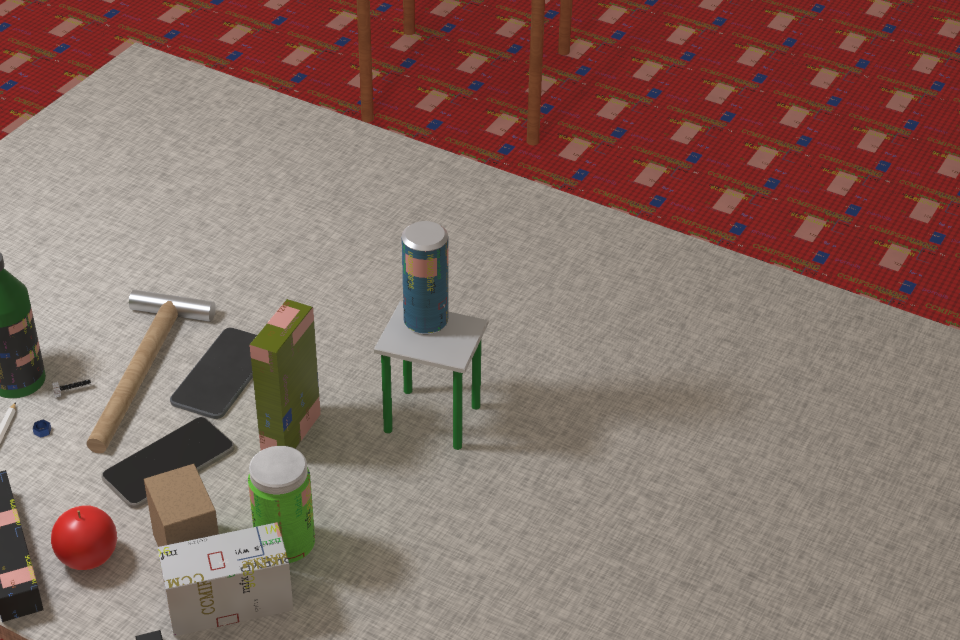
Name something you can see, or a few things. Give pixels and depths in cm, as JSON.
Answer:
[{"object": "box", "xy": [226, 578], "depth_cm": 179.6}, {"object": "nut", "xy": [41, 425], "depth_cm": 206.6}]

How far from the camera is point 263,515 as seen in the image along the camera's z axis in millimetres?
1857

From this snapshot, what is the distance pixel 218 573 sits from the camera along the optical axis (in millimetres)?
1796

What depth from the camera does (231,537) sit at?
183.4cm

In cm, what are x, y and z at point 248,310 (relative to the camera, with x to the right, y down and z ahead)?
(-30.6, -1.3, 223.9)

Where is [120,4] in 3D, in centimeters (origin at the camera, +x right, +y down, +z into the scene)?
(-88.8, -77.9, 418.3)

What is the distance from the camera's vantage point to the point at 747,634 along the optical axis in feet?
6.048

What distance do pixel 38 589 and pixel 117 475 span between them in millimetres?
205

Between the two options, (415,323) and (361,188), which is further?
(361,188)

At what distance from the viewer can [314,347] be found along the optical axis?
2014mm

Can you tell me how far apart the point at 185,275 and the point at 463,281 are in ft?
1.234

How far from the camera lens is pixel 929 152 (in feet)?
12.303

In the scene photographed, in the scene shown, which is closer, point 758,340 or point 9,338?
point 9,338

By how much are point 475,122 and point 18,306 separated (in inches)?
75.48

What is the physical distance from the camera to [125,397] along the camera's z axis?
6.821 ft

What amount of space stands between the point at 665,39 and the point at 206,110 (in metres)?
1.770

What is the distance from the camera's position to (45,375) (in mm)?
2137
